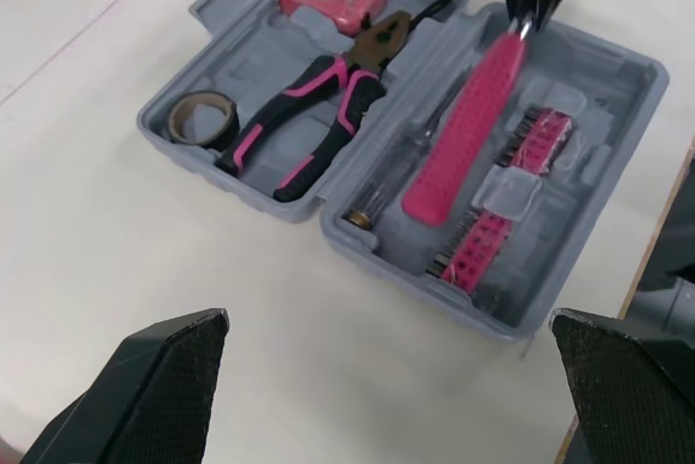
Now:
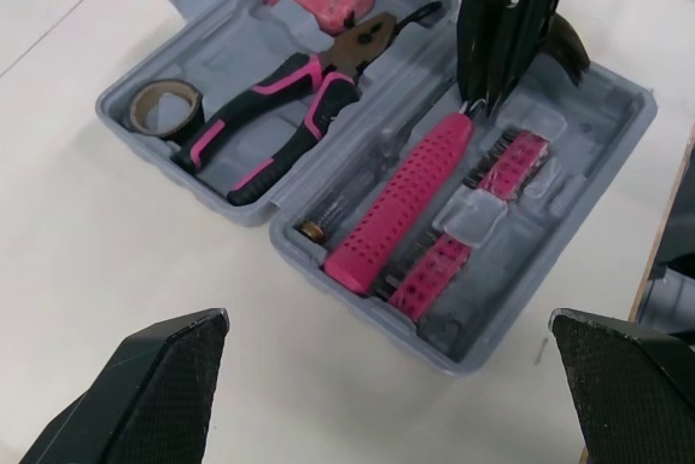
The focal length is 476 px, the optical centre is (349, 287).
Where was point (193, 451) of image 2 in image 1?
on the gripper
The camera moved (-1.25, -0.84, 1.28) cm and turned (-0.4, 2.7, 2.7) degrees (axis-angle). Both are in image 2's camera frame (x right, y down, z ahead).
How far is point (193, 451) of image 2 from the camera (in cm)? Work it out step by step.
In image 1: it moves with the camera, so can't triangulate
Depth: about 8.0 cm
